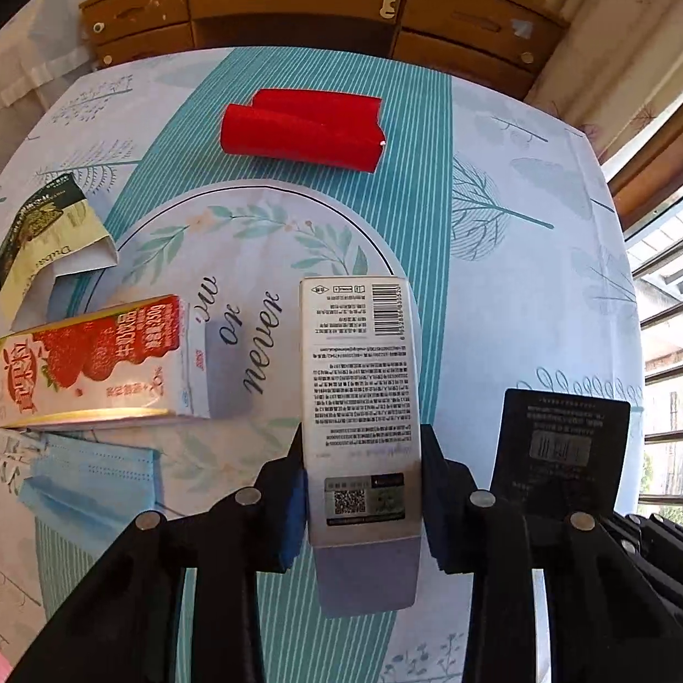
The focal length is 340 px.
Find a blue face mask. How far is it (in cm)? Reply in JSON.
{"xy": [84, 490], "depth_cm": 12.9}
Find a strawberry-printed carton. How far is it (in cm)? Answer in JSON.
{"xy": [127, 363], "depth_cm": 11.5}
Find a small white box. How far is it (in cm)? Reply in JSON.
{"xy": [362, 464], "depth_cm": 9.6}
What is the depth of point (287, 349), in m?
0.17
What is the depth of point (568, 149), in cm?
25.2
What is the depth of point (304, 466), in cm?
9.4
